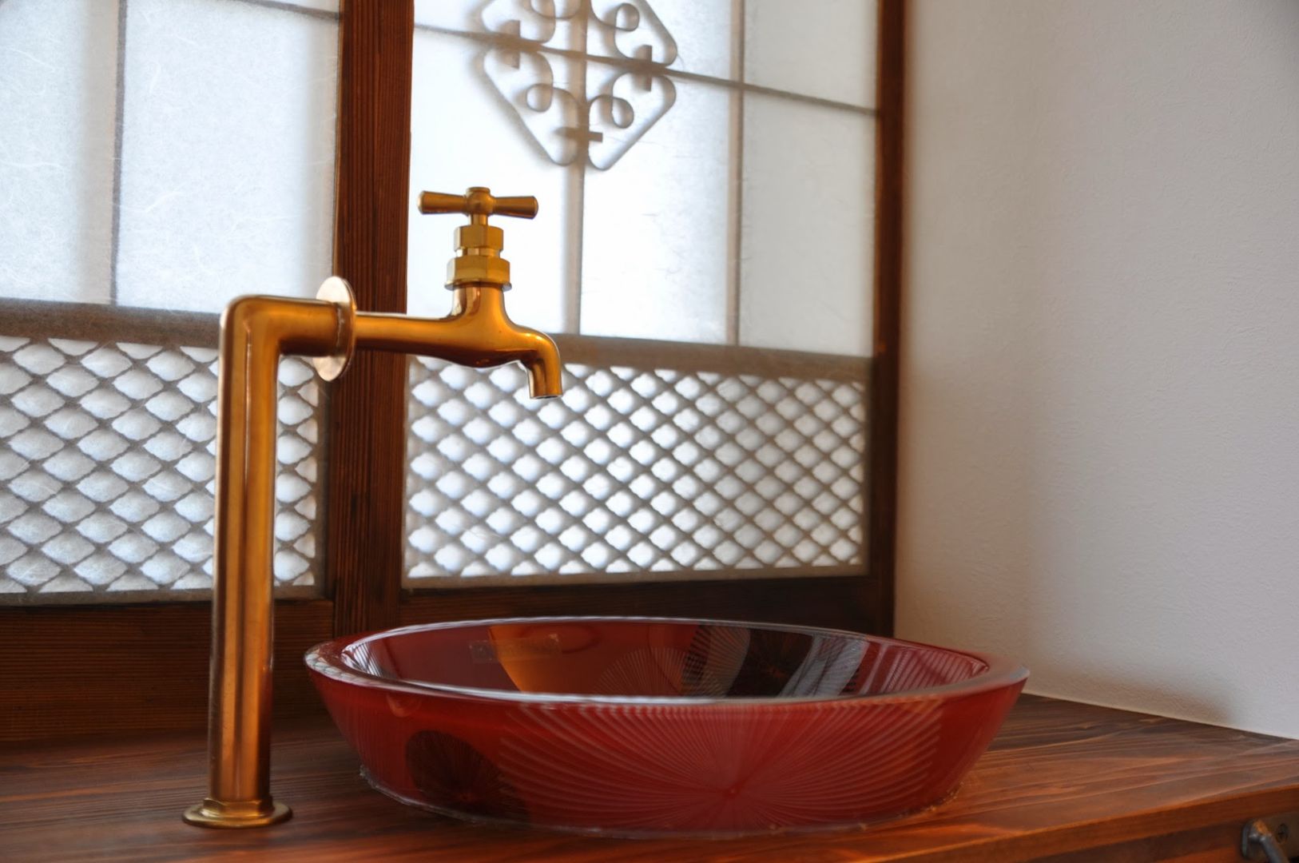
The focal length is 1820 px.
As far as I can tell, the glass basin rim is 1.01 metres from the camera.
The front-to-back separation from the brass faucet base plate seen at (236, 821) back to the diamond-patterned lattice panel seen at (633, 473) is 0.53 metres.
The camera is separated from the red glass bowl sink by 0.98 metres.
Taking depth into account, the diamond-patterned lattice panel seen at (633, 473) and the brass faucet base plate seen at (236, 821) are 0.60 metres apart.
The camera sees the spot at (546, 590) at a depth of 1.49 metres.
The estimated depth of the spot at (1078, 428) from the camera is 1.50 metres.
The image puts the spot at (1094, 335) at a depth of 1.49 metres.
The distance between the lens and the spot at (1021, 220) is 1.57 metres.
